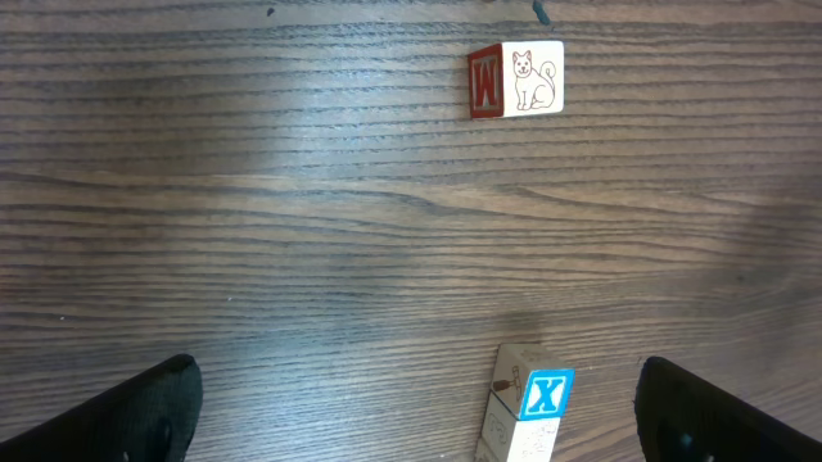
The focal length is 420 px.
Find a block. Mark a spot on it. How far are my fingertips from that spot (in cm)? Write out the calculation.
Where the fingertips would meet: pixel (409, 379), depth: about 9.5 cm
Block: pixel (515, 68), depth: about 17.1 cm
Forward = object depth - fingertip depth = 17.1 - 9.5 = 7.6 cm
Right of the fingertips: about 4.3 cm
Down from the fingertips: about -10.1 cm
Distance = sqrt(forward^2 + right^2 + down^2) = sqrt(7.6^2 + 4.3^2 + (-10.1)^2) = 13.4 cm
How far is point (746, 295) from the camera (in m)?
0.312
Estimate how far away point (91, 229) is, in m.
0.160
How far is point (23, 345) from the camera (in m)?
0.161
